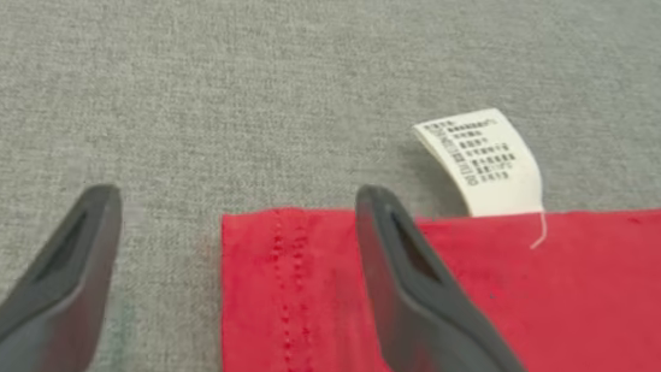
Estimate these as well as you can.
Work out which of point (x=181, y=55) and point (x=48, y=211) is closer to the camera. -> Point (x=48, y=211).
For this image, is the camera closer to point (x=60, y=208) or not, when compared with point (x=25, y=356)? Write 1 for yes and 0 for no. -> 0
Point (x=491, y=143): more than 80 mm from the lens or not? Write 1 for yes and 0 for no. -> 1
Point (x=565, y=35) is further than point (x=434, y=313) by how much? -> 146 mm.
